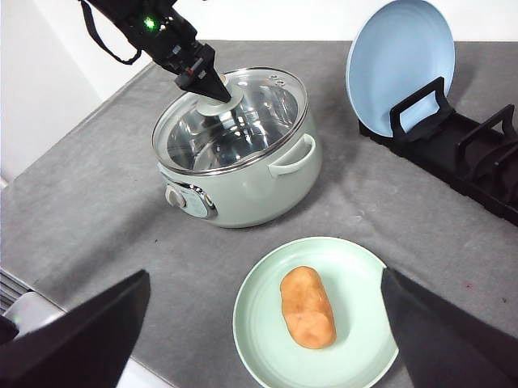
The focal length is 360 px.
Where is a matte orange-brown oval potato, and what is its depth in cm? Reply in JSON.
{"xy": [306, 307], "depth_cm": 40.2}
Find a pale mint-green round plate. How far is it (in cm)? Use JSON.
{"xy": [364, 351], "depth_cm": 40.2}
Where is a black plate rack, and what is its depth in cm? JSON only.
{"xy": [473, 157], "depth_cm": 52.3}
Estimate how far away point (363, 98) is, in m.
0.557
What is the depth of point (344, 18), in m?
0.835
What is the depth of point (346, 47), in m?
0.843
